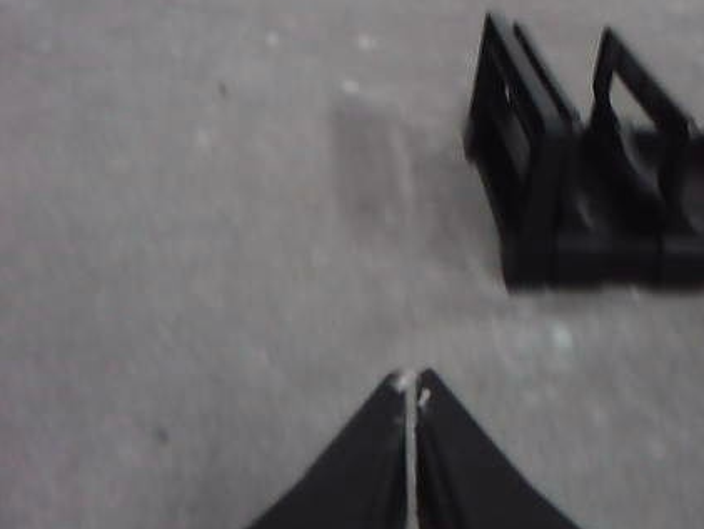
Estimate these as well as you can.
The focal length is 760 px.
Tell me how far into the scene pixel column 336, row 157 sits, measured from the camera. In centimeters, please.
40.0
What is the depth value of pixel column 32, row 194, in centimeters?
35.7
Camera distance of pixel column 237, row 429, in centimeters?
25.7
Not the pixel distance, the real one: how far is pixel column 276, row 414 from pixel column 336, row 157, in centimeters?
17.5
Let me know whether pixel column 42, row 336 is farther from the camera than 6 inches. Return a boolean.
true
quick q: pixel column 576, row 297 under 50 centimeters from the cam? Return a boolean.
true
